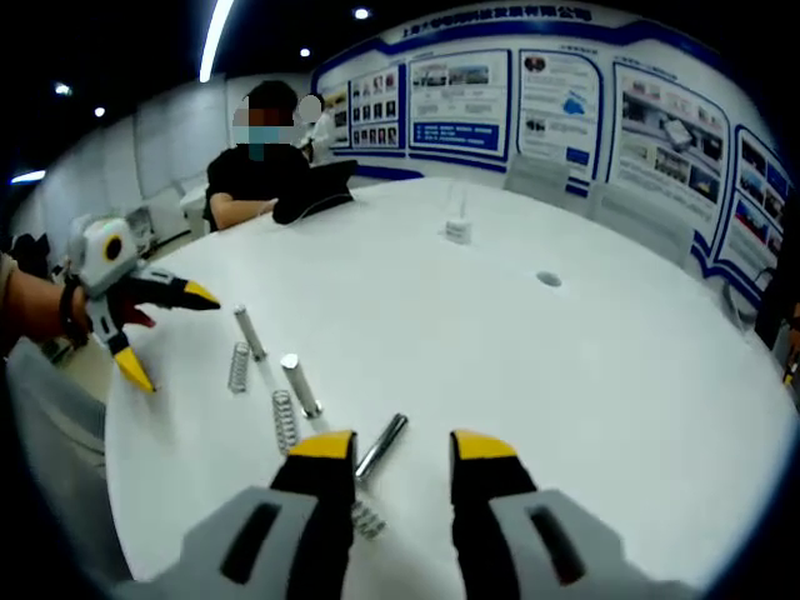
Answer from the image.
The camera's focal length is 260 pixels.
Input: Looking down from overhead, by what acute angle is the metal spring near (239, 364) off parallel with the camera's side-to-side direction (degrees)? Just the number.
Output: 74
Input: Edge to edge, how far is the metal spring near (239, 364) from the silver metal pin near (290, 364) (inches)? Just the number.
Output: 2.5
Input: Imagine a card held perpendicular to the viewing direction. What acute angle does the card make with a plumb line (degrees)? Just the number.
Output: 35
